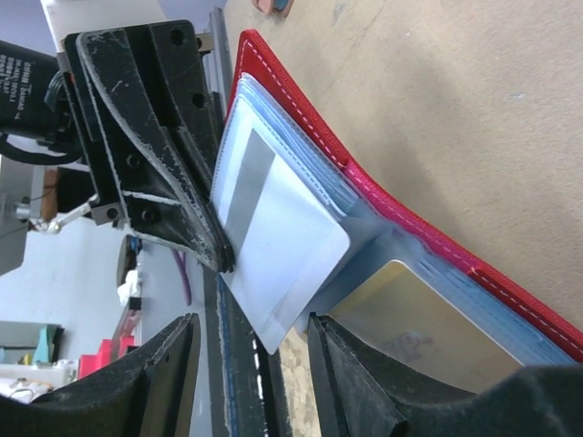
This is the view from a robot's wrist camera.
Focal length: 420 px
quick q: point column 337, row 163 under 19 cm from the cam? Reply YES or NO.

YES

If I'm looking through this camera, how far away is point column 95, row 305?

276.2 cm

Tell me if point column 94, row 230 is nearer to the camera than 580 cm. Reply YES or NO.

YES

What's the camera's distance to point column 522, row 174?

17.4 cm

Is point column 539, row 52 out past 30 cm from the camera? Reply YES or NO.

NO

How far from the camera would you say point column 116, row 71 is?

18.4 cm

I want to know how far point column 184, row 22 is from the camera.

20.0 cm

